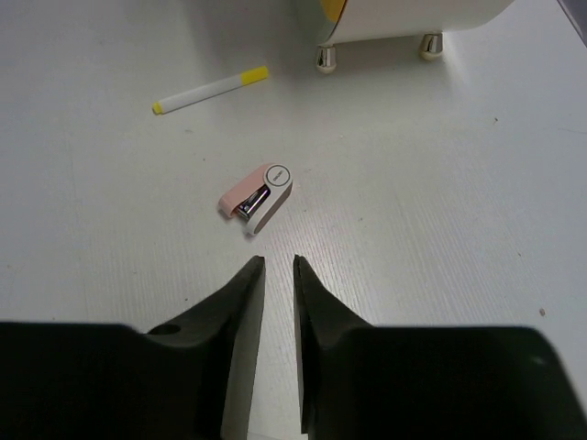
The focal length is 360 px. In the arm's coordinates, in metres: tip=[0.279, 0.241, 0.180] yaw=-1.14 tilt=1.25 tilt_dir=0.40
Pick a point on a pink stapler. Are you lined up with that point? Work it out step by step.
Pink stapler: pixel (258, 198)
Where the gripper would land if lowered vertically: (264, 314)
Gap right in the image ≈ -0.010 m
Gap up in the image ≈ 0.096 m
Image right, in the arm's axes = (cos(yaw), sin(yaw)) = (cos(-1.14), sin(-1.14)) = (0.418, -0.909)
Image up, in the arm's axes = (-sin(yaw), cos(yaw)) = (0.909, 0.418)
Move = gap right * image right + gap up * image up = -0.010 * (0.418, -0.909) + 0.096 * (0.909, 0.418) = (0.083, 0.049) m
Target = tip + move = (0.279, 0.241) + (0.083, 0.049) = (0.362, 0.290) m
Length of the move = sqrt(0.083^2 + 0.049^2) = 0.096 m
Lined up (within 0.02 m)? 0.096 >= 0.02, so no
